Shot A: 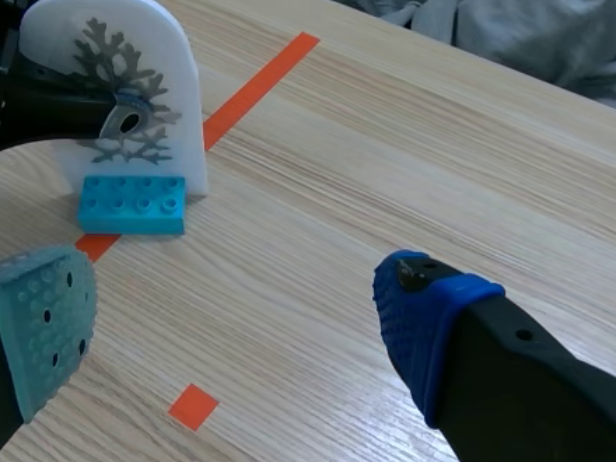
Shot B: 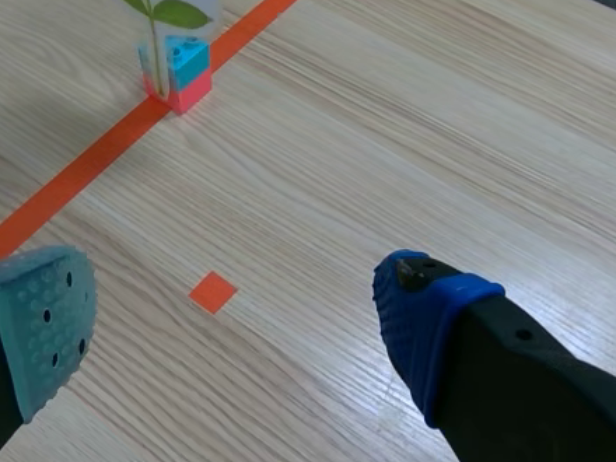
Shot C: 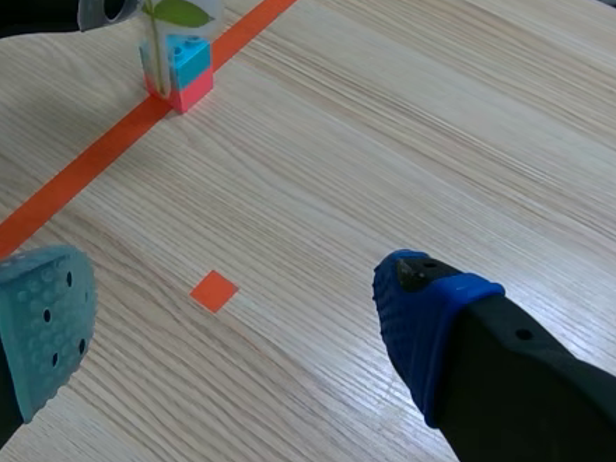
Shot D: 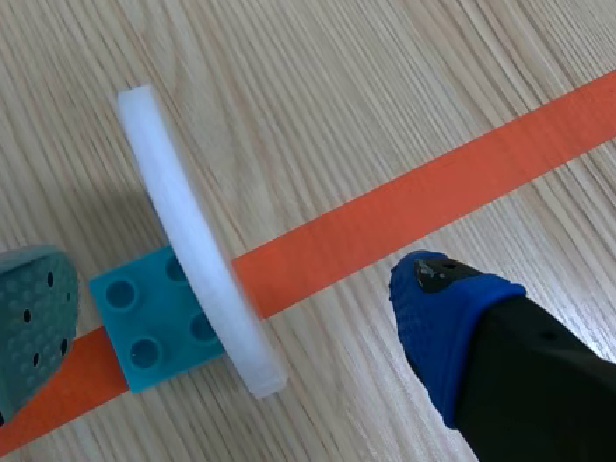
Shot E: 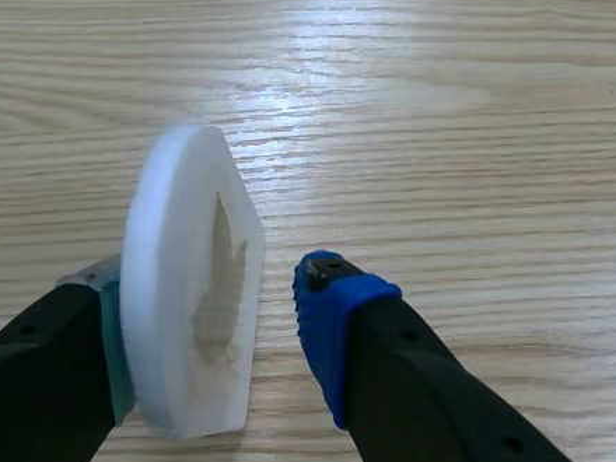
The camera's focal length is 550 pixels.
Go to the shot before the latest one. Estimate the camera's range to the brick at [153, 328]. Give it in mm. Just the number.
138
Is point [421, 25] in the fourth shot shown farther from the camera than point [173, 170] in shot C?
no
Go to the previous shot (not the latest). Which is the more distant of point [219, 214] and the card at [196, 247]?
point [219, 214]
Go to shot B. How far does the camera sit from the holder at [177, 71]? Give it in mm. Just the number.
341
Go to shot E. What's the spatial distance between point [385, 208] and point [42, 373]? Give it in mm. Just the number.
131
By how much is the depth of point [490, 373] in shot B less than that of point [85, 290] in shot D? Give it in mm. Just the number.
64
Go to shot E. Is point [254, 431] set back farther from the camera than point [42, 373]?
yes
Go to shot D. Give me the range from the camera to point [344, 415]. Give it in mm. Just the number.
156
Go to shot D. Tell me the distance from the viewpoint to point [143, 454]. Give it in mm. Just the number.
149
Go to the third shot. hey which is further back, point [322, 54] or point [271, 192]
point [322, 54]
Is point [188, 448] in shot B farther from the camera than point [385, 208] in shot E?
yes
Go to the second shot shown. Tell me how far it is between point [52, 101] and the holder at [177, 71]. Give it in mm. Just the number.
93
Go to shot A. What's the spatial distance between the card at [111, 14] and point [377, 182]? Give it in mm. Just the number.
212
